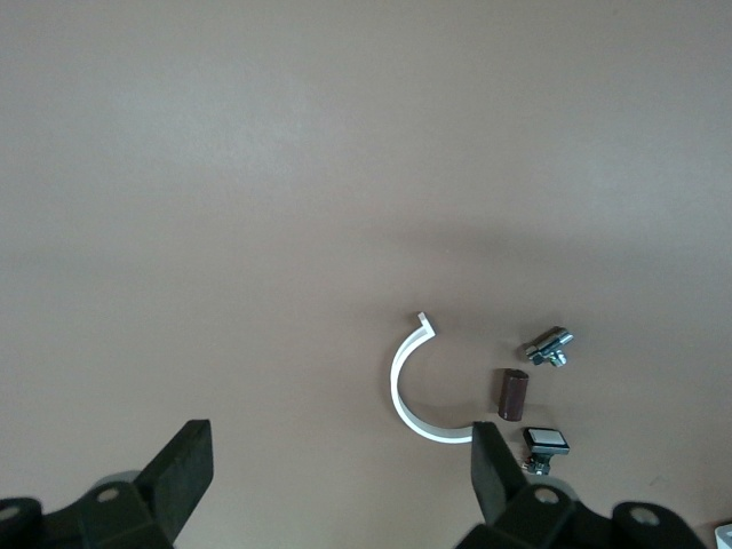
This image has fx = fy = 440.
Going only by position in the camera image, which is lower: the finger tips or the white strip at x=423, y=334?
The finger tips
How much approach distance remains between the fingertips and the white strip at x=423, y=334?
About 15.0 in
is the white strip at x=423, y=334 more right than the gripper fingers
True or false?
True
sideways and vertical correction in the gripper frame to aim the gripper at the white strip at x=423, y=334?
3.0 in to the right, then 1.5 in down
